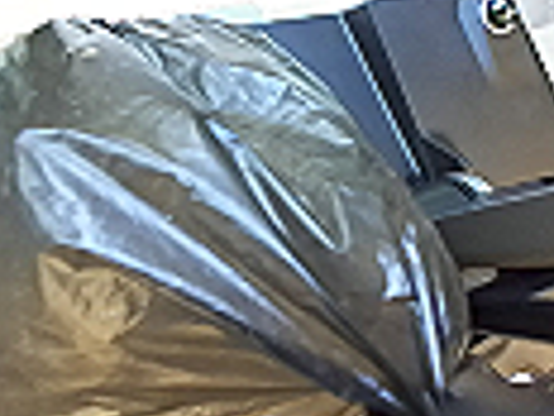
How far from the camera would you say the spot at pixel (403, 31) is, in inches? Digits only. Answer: 20.4
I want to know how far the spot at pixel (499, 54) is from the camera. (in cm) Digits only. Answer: 54.4
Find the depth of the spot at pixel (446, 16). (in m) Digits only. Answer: 0.535
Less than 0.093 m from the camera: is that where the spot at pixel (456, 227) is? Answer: no
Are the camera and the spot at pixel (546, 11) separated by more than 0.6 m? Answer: yes
